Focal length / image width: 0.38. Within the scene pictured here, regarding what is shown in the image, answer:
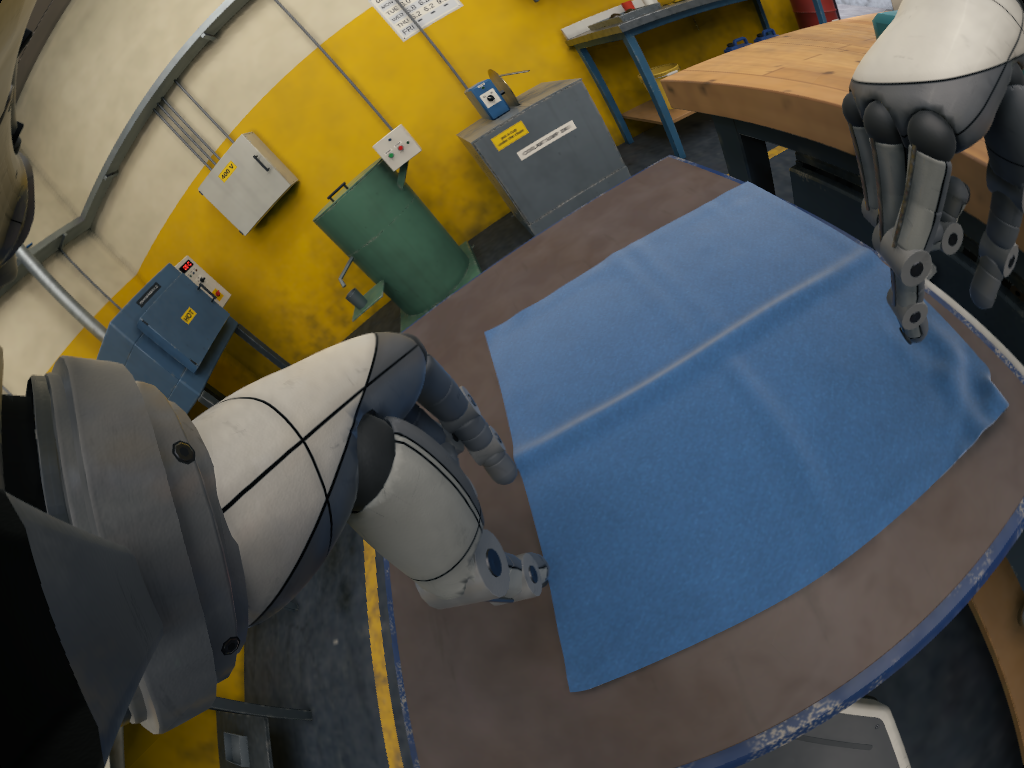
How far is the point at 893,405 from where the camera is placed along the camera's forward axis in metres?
0.13

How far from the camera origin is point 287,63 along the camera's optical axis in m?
1.49

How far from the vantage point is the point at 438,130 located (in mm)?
2080

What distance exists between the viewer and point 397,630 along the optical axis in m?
0.22

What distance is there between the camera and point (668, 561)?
0.17 m

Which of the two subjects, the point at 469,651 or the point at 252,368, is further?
the point at 252,368

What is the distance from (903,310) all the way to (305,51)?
2.81 meters

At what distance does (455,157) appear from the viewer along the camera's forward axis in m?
2.23

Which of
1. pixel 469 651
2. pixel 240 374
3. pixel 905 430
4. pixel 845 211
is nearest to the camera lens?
pixel 905 430

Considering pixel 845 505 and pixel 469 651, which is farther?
pixel 469 651

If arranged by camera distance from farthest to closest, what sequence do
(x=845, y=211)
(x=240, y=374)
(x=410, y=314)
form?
1. (x=240, y=374)
2. (x=410, y=314)
3. (x=845, y=211)

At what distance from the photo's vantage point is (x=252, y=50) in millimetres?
1335

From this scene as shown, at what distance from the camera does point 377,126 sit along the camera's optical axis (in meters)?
1.96

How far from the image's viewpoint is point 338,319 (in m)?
2.79

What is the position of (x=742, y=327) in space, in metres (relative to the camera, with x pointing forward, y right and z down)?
(0.209, 0.144, -0.035)

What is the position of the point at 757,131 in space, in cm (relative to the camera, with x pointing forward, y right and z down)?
(32.4, 29.4, -30.2)

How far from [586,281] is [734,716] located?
0.33 m

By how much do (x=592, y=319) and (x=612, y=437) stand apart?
0.352 ft

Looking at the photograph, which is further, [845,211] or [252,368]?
[252,368]

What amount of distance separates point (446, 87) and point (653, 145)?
4.619 ft

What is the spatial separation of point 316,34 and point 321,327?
2181 mm

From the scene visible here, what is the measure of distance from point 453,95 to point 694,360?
2.55m

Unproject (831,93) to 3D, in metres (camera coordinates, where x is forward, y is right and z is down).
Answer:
(0.178, 0.274, -0.249)
